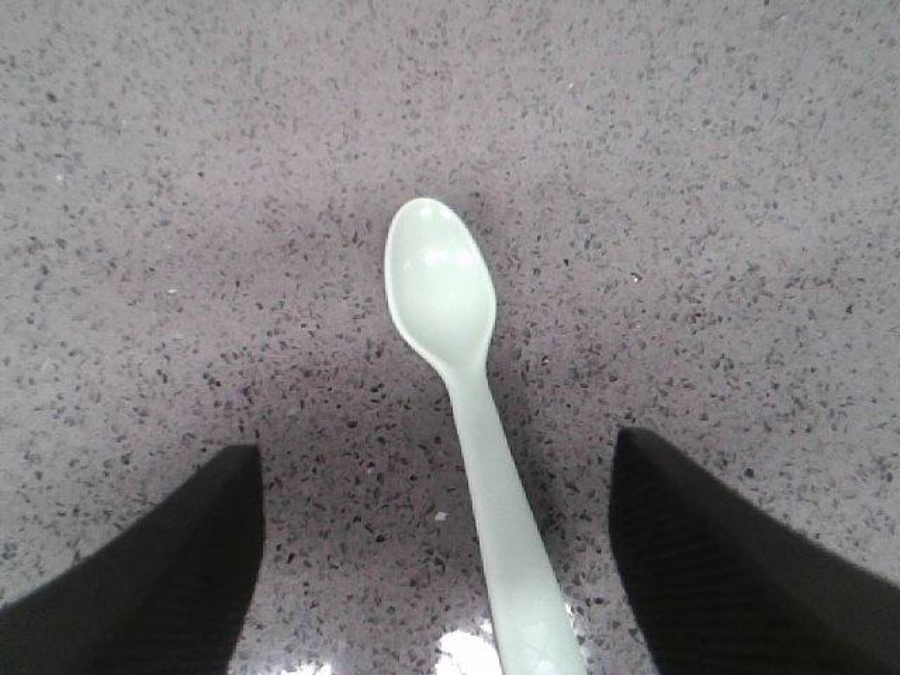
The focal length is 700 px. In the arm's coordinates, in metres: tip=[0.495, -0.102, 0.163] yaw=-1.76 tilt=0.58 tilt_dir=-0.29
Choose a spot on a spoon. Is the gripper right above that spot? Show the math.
Spoon: at (471, 422)
Going straight down, the gripper lands at: (402, 468)
Offset right in the picture ≈ 0.021 m
Offset up in the picture ≈ 0.015 m
Picture right, in the arm's axes = (cos(yaw), sin(yaw)) = (cos(-1.76), sin(-1.76)) = (-0.188, -0.982)
Picture up, in the arm's axes = (-sin(yaw), cos(yaw)) = (0.982, -0.188)
Move = offset right · picture right + offset up · picture up = 0.021 · (-0.188, -0.982) + 0.015 · (0.982, -0.188) = (0.011, -0.023) m
New position = tip + move = (0.495, -0.102) + (0.011, -0.023) = (0.506, -0.125) m
Length of the move = √(0.011² + (-0.023)²) = 0.025 m
Lined up (within 0.02 m)? 0.025 ≥ 0.02, so no
